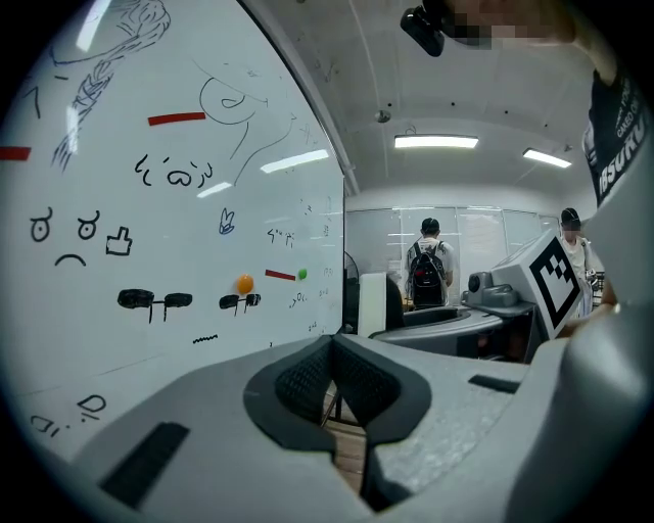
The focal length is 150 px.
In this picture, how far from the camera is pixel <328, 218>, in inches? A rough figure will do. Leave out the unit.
24
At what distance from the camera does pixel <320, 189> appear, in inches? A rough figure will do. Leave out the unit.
20
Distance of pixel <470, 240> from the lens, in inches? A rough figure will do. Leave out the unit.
89
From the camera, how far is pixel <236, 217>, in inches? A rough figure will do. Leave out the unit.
8
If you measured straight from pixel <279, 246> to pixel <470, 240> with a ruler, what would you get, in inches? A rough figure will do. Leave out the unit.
133
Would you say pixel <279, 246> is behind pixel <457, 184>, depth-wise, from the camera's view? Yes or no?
No
